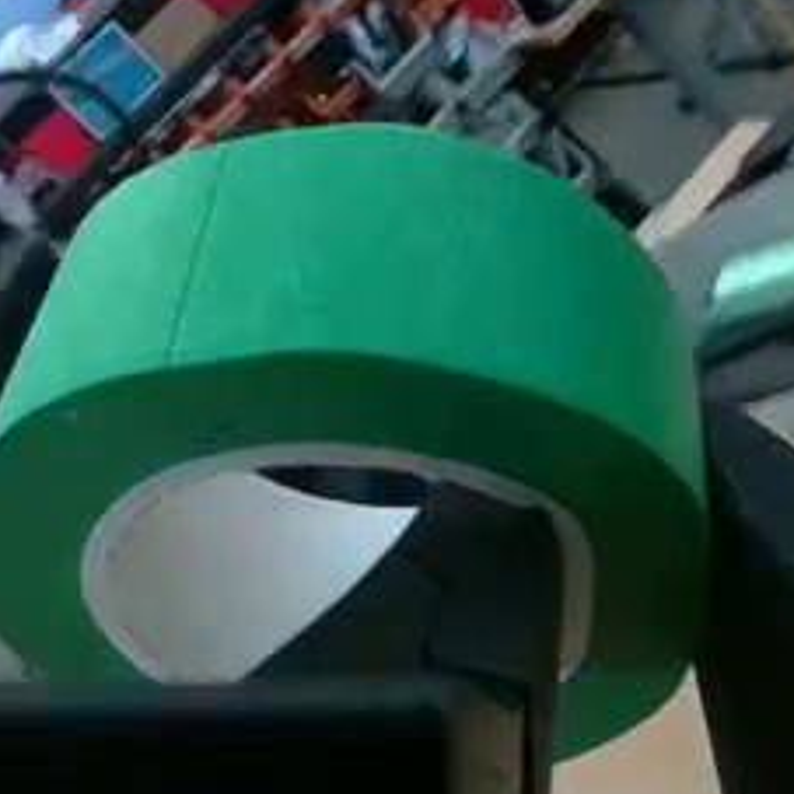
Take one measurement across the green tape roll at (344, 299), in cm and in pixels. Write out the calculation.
Physical size: about 5.1 cm
Edges: (14, 370), (699, 472)
Size in pixels = sqrt((699 - 14)^2 + (472 - 370)^2) = 693 px
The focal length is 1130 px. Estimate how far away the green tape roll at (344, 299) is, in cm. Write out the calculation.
Distance from the camera = focal length * physical size / size in pixels = 1130 * 5.1 / 693 = 8.3 cm
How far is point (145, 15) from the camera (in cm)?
226.4
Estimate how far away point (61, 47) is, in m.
2.32
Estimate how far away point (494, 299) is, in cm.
8.0
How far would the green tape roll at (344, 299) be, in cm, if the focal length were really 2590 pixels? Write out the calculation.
Distance from the camera = focal length * physical size / size in pixels = 2590 * 5.1 / 693 = 19.1 cm
